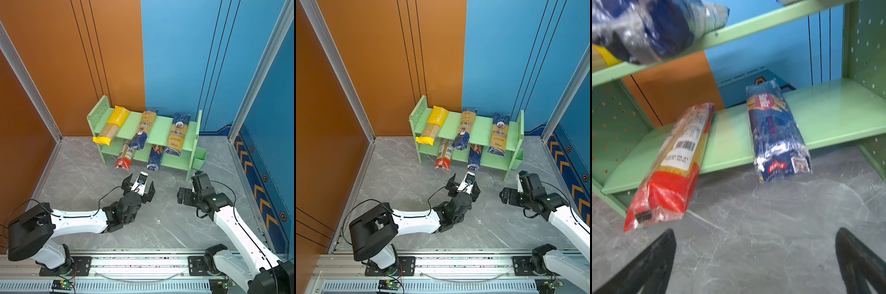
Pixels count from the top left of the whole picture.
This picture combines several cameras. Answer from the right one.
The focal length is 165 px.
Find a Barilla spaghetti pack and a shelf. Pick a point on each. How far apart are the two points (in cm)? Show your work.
Barilla spaghetti pack: at (775, 132), depth ~ 19.4 cm
Shelf: at (845, 112), depth ~ 27.0 cm
Difference across the image ~ 12.8 cm
Depth difference = 27.0 - 19.4 = 7.6 cm
Distance = sqrt(difference across the image**2 + depth difference**2) = sqrt(12.8**2 + 7.6**2) = 14.9 cm
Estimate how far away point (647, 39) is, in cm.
10.8
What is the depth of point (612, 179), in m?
0.300
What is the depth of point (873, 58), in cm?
27.2
